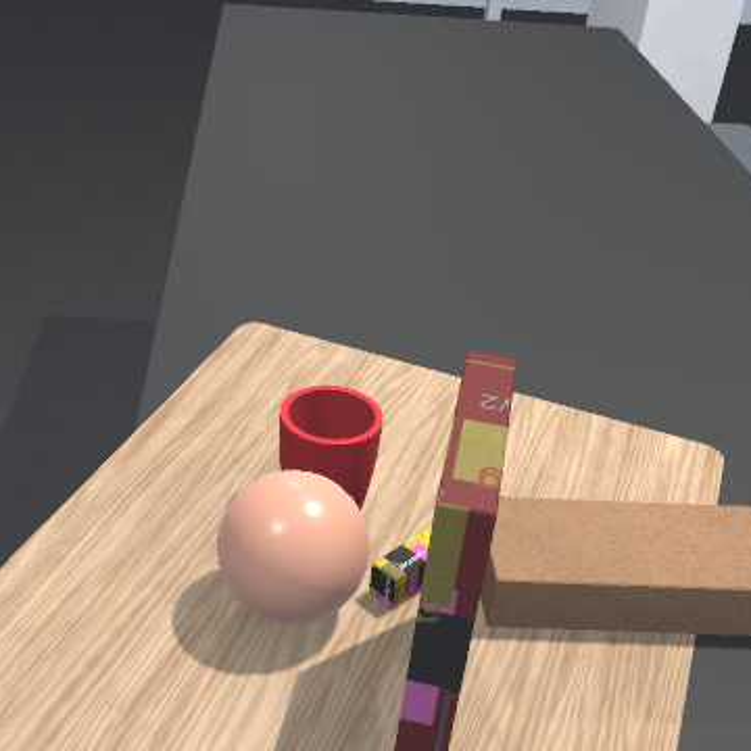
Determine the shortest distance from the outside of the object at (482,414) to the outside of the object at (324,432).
2.6 inches

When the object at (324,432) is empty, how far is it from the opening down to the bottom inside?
2.2 inches

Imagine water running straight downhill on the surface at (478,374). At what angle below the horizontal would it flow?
0 degrees

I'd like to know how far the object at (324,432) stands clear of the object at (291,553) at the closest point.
0.7 inches

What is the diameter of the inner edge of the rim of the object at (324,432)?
1.8 inches

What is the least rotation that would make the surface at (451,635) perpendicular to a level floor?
0 degrees

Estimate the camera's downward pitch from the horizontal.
32 degrees

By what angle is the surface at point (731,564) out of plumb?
90 degrees

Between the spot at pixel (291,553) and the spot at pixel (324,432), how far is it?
5.1 inches

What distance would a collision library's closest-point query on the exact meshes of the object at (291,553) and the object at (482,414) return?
1.1 inches

